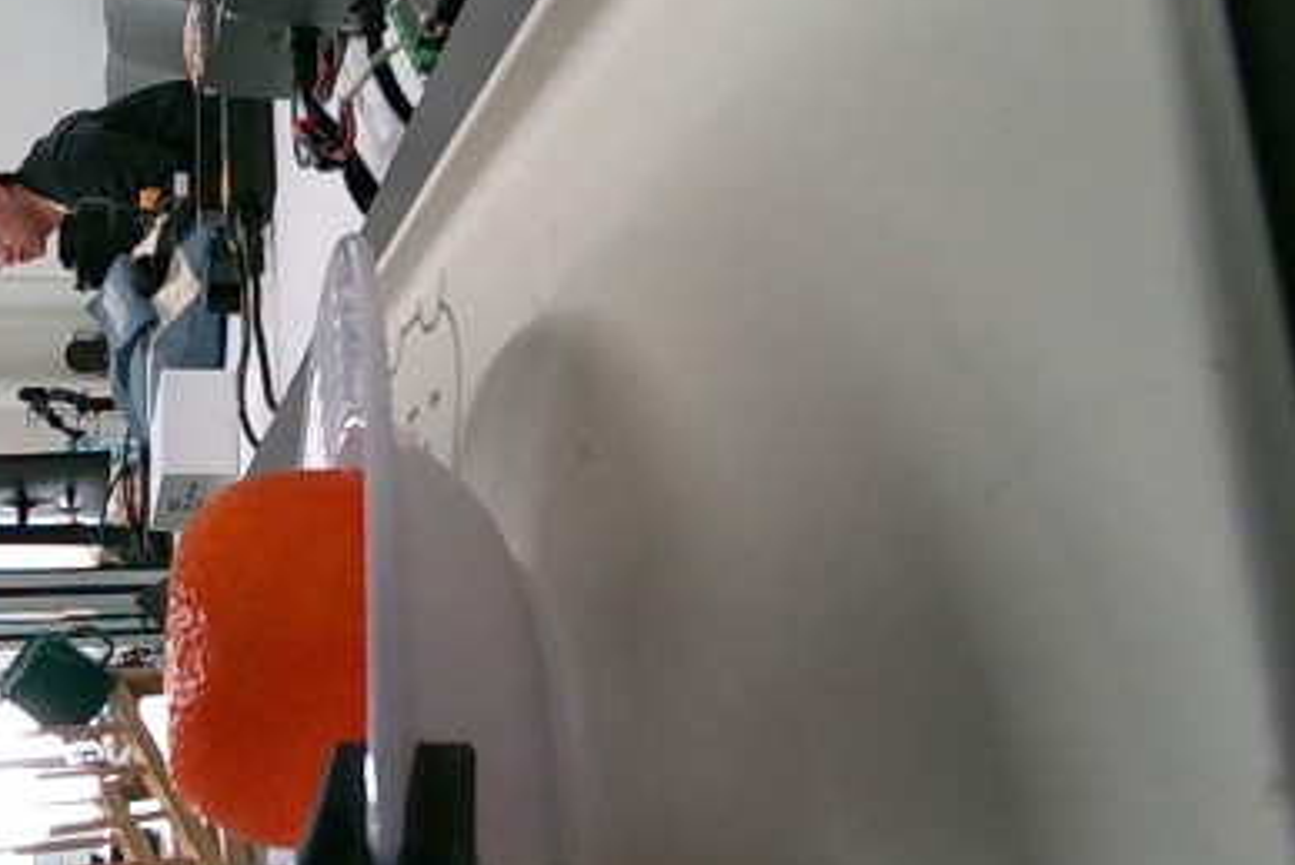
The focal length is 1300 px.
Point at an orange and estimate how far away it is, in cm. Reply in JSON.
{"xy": [268, 609], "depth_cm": 19.6}
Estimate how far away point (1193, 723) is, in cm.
10.5
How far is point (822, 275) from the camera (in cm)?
16.5
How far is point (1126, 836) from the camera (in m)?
0.11
